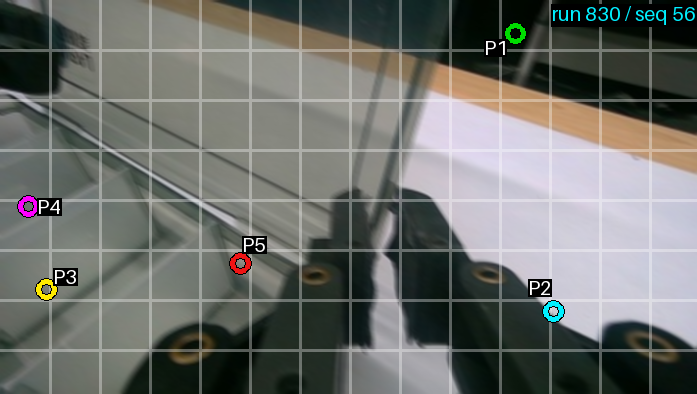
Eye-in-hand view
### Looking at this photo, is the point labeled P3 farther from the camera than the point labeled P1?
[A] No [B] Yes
[A]

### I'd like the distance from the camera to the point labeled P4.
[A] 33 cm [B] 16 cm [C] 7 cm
[B]

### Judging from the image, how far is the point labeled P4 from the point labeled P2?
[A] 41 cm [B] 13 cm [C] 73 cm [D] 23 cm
[D]

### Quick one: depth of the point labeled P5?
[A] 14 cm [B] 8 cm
[A]

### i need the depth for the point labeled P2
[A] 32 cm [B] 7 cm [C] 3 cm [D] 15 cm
[D]

